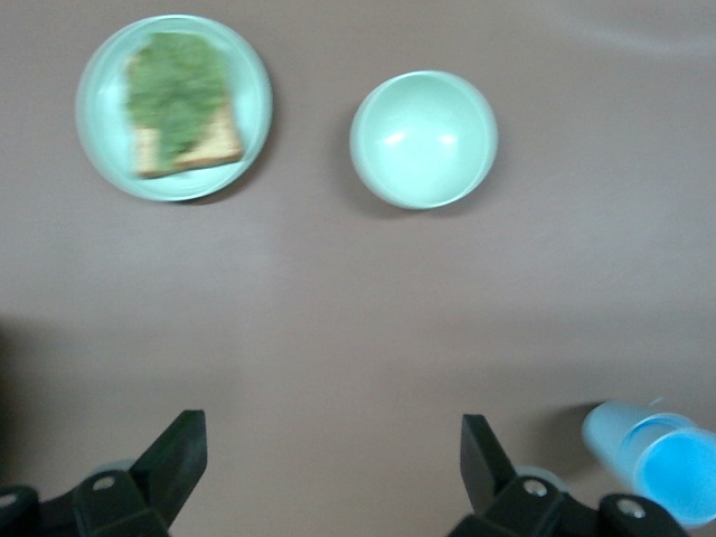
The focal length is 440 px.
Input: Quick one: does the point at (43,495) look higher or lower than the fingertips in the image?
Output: lower
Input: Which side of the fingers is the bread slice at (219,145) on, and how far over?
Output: 5.5 inches to the left
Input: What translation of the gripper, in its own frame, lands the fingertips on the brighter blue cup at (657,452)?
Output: 11.3 inches to the right, 5.0 inches down, 9.1 inches forward
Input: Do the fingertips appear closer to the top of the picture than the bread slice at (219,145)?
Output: no
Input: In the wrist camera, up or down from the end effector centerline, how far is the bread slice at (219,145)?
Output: 6.7 inches up
